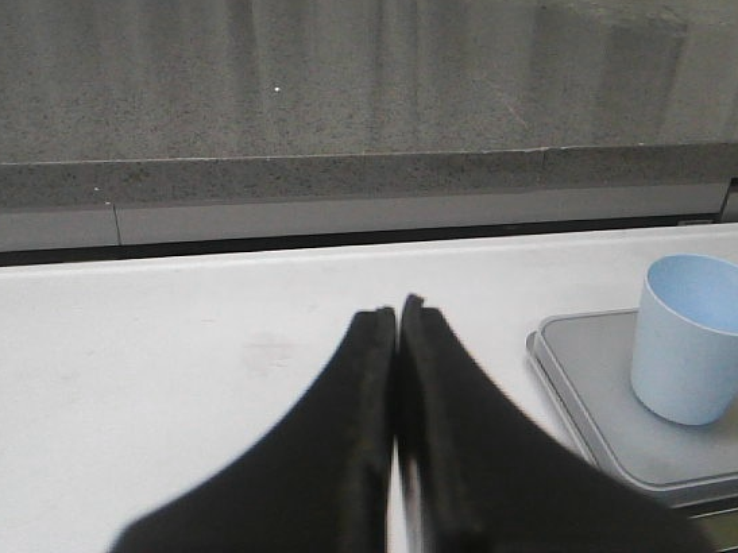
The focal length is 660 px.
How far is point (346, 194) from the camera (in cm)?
58.3
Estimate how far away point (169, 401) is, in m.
0.440
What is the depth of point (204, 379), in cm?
45.9
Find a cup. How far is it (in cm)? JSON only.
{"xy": [694, 376], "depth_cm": 37.1}
